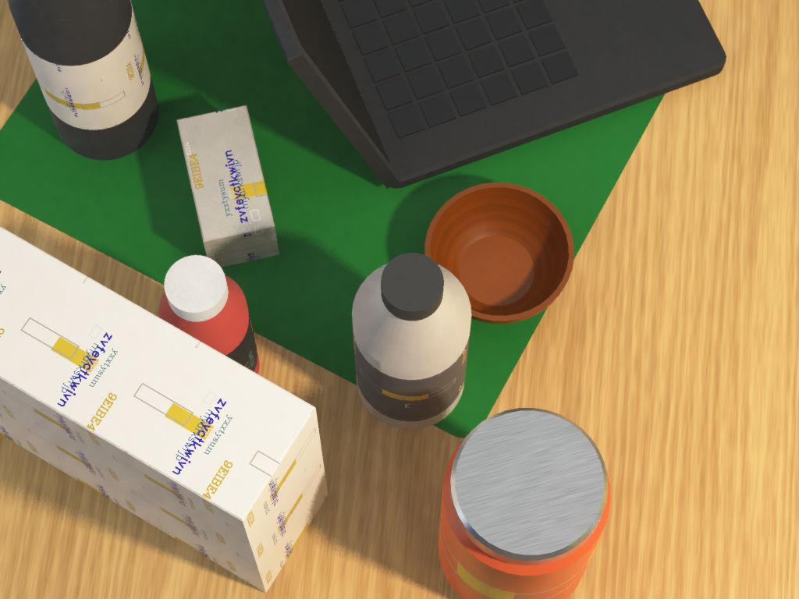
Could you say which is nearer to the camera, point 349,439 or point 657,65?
point 349,439

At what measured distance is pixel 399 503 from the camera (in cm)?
98.7

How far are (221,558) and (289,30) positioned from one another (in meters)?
0.28

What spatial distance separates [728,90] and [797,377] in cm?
17.8

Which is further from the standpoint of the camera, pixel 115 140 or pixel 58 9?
pixel 115 140

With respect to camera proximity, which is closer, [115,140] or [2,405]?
[2,405]

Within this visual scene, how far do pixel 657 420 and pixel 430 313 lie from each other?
18.5 cm

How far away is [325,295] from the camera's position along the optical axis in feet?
3.37

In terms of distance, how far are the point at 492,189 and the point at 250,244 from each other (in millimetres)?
136

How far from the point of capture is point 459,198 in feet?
3.32

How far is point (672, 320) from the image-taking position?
1024mm

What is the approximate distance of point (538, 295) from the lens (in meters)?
1.02

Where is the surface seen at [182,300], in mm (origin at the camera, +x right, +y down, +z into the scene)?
(-105, 1, 894)

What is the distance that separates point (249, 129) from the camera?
1.02 meters

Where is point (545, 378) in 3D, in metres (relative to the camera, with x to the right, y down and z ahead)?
(0.080, 0.043, 1.012)

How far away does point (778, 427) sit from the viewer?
3.288 ft

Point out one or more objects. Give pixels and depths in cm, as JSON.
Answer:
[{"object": "bowl", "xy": [503, 249], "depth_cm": 103.4}, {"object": "box", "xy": [228, 186], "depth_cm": 100.5}]

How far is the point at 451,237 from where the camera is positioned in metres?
1.03
